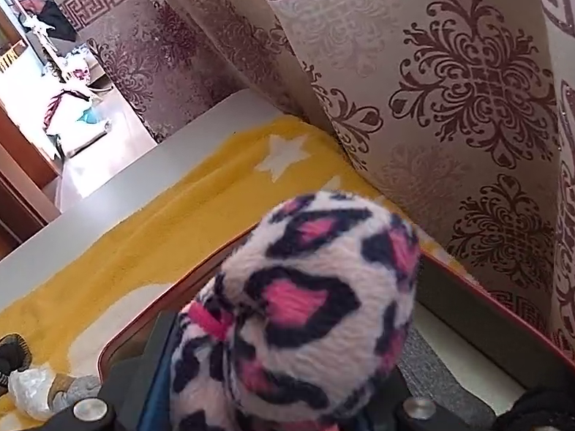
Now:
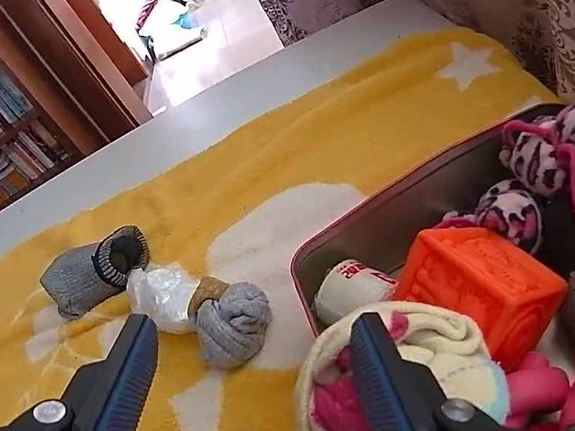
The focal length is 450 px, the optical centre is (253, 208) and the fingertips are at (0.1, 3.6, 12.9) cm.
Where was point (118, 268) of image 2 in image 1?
[3, 371]
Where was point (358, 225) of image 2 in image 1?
[155, 320]
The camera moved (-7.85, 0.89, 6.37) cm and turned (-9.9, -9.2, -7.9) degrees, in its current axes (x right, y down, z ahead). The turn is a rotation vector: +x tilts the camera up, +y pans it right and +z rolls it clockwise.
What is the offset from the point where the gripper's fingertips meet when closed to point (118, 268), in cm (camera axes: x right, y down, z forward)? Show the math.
Same point in image 1: (3, 371)
Lens distortion: too large to triangulate
Depth: about 33.7 cm
Right of the camera: about -10.5 cm
Down from the camera: about 4.7 cm
From the fingertips = (right, down, depth) - fingertips = (-10.5, 4.7, 33.7) - (0.1, 3.6, 12.9) = (-10.6, 1.1, 20.8) cm
Between the fingers? no
